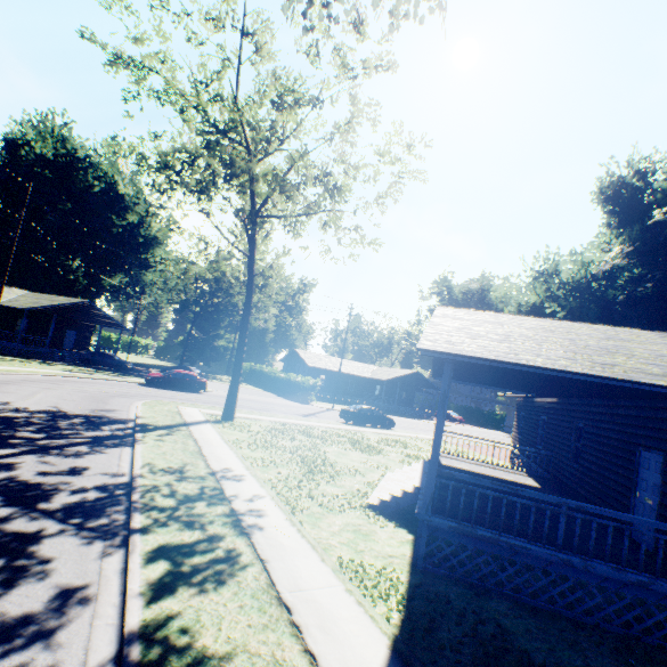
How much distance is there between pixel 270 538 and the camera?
7288mm

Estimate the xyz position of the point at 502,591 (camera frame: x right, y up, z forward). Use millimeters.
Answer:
(3291, -5046, 6918)

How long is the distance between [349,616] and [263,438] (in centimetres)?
1265

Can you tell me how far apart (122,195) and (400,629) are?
67822 mm

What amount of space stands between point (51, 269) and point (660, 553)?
202 feet

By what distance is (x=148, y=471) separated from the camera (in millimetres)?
9839

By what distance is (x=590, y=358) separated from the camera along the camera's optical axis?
7.59 metres

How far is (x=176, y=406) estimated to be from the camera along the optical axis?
70.8ft

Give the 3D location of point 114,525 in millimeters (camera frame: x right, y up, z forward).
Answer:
(-4220, -3717, 6925)

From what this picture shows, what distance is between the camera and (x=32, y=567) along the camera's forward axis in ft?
17.3

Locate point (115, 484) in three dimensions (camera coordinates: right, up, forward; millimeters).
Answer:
(-5360, -3736, 8881)

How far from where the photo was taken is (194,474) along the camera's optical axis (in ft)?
33.6

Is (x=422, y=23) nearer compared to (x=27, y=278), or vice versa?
(x=422, y=23)

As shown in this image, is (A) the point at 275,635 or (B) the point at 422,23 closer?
(A) the point at 275,635

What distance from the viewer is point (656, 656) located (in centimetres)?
585

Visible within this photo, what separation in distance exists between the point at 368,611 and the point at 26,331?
4728cm

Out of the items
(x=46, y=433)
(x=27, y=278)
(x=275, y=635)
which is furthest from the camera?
(x=27, y=278)

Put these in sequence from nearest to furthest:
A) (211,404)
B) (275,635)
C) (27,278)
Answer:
(275,635) → (211,404) → (27,278)

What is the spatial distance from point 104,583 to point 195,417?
47.4 feet

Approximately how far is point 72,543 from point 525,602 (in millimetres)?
8272

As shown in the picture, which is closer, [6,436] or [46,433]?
[6,436]

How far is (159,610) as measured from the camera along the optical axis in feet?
15.5

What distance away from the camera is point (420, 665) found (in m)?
4.57
